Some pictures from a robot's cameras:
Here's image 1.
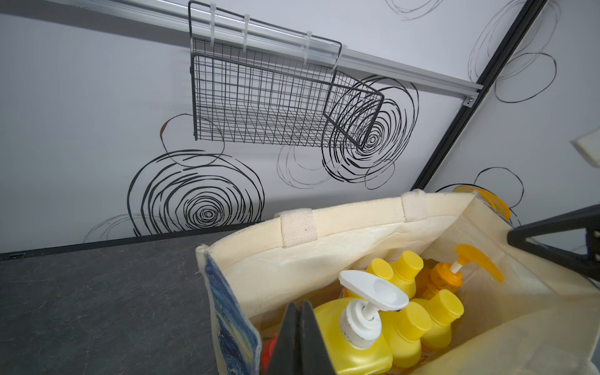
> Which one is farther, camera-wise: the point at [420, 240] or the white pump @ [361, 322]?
The point at [420, 240], I'd say.
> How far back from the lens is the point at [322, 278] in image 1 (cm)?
About 25.0 centimetres from the camera.
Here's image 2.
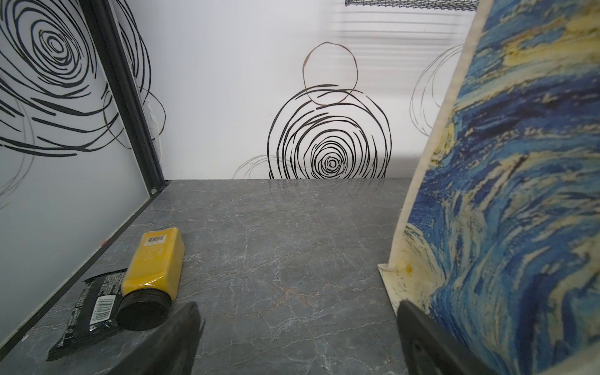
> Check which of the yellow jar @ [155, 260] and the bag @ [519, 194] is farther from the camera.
My answer is the yellow jar.
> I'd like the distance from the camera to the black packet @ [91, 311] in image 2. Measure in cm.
That's 20.7 centimetres.
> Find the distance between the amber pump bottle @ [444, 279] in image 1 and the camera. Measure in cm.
Its depth is about 28.7 centimetres.
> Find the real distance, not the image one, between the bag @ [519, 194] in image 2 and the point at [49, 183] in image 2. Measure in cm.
Looks like 50.6 centimetres.
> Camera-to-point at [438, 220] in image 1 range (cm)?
30.8 centimetres.
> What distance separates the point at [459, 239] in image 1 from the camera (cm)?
30.8 centimetres or so.
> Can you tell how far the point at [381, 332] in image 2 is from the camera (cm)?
21.5 centimetres, roughly.
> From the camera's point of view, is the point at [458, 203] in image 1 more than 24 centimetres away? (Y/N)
Y
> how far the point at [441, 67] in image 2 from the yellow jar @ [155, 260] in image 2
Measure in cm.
That's roughly 61.6 centimetres.
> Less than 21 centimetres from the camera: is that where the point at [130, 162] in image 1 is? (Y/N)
N
